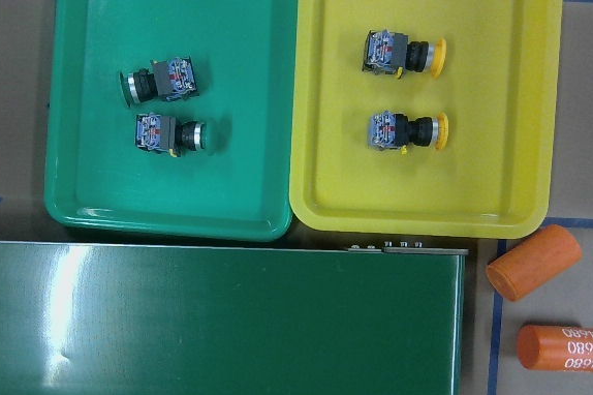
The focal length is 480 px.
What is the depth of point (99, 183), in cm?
51.0
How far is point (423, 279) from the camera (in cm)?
45.1
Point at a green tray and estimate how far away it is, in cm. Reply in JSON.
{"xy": [245, 177], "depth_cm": 51.3}
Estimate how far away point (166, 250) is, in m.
0.45
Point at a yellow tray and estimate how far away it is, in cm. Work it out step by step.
Position in the image: (513, 155)
Edge pixels: (294, 108), (554, 121)
Apparent span = sqrt((554 - 294)**2 + (121 - 108)**2) = 260 px
Physical span ~ 26.7 cm
Depth = focal length * physical span / apparent span = 480 * 26.7 / 260 = 49.3 cm
